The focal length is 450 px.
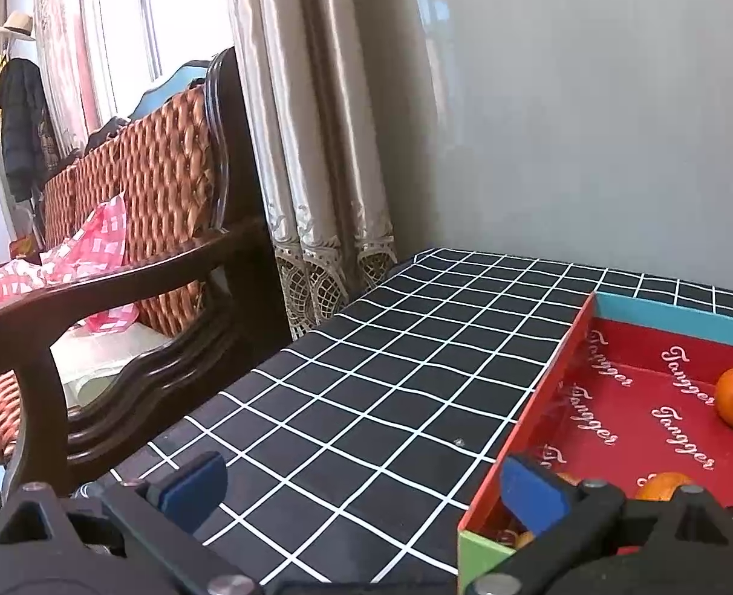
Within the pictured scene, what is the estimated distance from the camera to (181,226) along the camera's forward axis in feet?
2.495

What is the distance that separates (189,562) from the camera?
0.059 metres

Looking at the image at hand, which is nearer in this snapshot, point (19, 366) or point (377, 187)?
point (19, 366)

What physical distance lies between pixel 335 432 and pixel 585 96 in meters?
0.465

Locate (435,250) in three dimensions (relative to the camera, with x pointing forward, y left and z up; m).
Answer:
(0.624, -0.095, 0.066)

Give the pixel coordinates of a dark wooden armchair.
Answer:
[134,304]

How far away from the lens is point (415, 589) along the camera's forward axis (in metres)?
0.056

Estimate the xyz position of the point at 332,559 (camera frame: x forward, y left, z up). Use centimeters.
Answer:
(19.6, 1.7, -12.9)

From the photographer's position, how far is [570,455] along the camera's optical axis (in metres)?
0.232

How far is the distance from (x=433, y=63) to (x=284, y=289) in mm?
393

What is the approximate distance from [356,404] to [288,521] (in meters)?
0.111

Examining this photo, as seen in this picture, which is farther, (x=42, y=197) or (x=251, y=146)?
(x=42, y=197)

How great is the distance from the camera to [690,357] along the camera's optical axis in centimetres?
26.4

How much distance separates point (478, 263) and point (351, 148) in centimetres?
22.8

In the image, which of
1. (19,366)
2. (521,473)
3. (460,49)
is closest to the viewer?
(521,473)

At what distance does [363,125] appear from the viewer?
0.588 meters

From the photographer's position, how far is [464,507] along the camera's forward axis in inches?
8.44

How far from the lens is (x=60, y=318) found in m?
0.477
